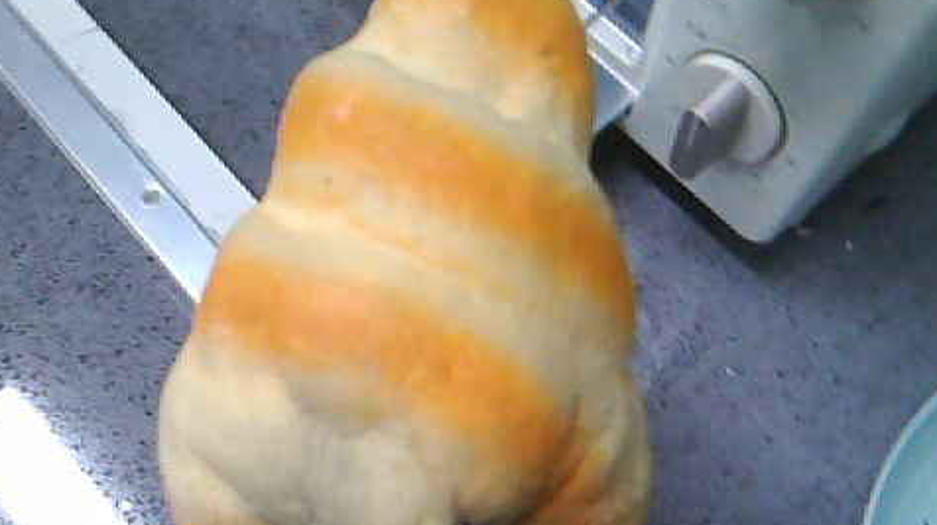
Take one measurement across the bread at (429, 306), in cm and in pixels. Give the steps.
True size ~ 5.9 cm
Edge pixels: (192, 334), (630, 283)
Size in pixels = sqrt((630 - 192)**2 + (334 - 283)**2) = 441 px
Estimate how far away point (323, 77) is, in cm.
12.3
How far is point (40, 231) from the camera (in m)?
0.367
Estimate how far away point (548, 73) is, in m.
0.131
